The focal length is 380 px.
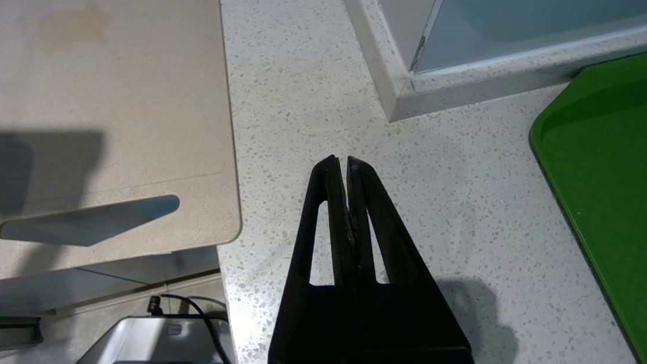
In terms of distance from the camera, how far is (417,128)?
0.375 m

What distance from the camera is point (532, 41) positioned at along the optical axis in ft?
1.096

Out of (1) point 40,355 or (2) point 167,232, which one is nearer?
(2) point 167,232

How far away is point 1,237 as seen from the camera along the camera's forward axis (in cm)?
33.1

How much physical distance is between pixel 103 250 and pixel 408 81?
309mm

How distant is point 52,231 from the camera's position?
0.347 meters

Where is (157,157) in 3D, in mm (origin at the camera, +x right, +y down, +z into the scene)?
(-160, -24, 356)

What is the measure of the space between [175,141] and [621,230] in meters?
0.421

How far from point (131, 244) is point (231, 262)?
0.094 metres

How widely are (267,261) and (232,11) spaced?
27.9cm

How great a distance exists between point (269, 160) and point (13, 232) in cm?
24.9

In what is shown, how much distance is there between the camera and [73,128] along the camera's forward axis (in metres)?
0.361

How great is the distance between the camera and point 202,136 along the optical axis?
0.365m

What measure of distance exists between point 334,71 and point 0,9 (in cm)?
38.0

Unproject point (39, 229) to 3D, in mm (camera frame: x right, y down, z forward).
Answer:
(-269, 45, 343)

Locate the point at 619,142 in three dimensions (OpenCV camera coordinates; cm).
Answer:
(29.0, -3.9, 37.7)

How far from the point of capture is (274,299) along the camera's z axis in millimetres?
316

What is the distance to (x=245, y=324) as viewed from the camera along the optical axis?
31.2 cm

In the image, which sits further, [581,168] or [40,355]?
[40,355]

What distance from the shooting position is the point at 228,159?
35.9cm
